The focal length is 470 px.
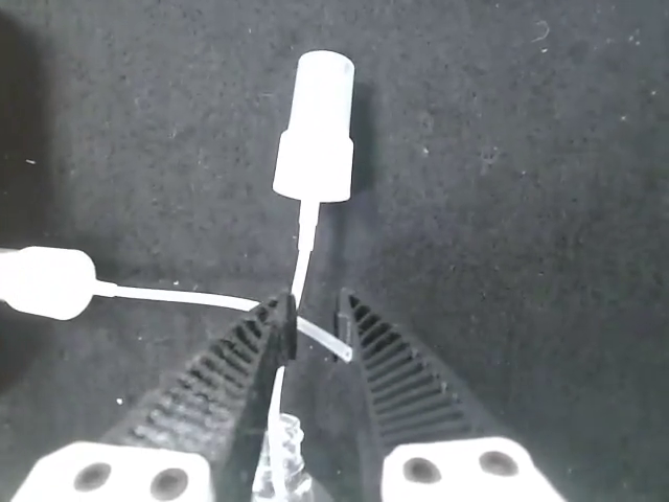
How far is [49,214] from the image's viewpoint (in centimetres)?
17.4

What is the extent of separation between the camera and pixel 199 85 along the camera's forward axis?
0.165m

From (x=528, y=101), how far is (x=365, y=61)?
0.052m

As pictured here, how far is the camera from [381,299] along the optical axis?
0.486 ft

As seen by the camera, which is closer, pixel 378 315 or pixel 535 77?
pixel 378 315

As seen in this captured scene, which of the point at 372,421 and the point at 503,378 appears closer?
the point at 372,421

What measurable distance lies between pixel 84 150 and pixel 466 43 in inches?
5.39

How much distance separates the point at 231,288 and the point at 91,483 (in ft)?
0.290

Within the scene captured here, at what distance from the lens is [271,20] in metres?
0.161

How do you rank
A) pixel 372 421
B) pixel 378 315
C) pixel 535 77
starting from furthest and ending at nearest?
pixel 535 77, pixel 378 315, pixel 372 421

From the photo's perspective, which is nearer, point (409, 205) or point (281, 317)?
point (281, 317)

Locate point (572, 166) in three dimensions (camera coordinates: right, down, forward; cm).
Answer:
(7.2, -2.3, 13.9)

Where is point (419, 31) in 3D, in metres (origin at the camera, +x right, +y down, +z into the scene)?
(0.029, -0.068, 0.150)

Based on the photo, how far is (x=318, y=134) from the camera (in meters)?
0.139

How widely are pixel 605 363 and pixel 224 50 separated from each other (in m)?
0.155

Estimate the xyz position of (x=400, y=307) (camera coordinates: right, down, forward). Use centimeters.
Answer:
(2.3, 1.9, 14.7)

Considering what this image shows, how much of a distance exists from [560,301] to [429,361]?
58 millimetres

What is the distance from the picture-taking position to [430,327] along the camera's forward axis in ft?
0.475

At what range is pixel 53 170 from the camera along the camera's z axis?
175mm

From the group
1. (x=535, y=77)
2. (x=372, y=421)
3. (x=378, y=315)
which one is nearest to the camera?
(x=372, y=421)

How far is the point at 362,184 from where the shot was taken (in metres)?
0.151

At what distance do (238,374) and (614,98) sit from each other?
0.424 feet

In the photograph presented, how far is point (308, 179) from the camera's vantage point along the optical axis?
138mm
